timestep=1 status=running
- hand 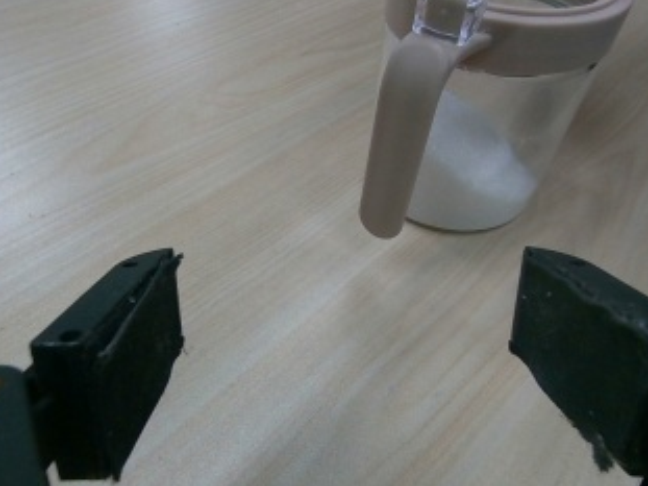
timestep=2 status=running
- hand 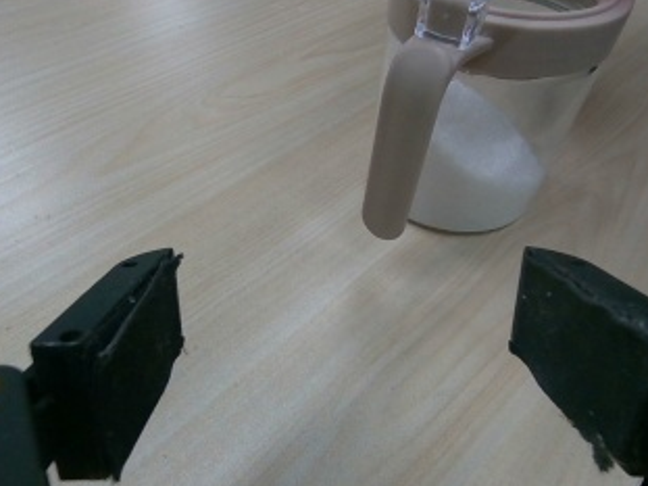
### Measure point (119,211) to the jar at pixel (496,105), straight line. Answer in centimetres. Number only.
16.5

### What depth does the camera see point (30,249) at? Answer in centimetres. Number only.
18.9

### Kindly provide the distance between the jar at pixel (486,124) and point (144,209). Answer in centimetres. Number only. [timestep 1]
14.9

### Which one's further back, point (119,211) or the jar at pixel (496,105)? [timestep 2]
point (119,211)

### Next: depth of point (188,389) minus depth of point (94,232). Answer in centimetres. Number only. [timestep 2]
-4.4

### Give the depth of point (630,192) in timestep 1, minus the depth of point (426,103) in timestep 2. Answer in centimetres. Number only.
9.5

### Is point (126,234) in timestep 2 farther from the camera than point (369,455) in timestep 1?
yes

